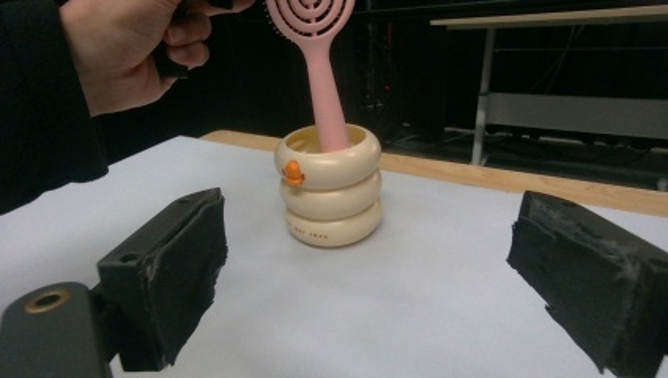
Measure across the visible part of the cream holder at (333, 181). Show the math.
Physical size ~ 9.4 cm
Edges: (280, 188), (379, 184)
Size in pixels = sqrt((379 - 280)**2 + (188 - 184)**2) = 99 px
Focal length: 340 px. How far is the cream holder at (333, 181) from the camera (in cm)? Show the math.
Distance = focal length * physical size / size in pixels = 340 * 9.4 / 99 = 32.3 cm
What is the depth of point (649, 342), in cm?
6.4
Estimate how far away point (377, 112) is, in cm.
200.6
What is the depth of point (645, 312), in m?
0.06
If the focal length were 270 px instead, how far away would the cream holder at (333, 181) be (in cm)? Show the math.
Distance = focal length * physical size / size in pixels = 270 * 9.4 / 99 = 25.6 cm
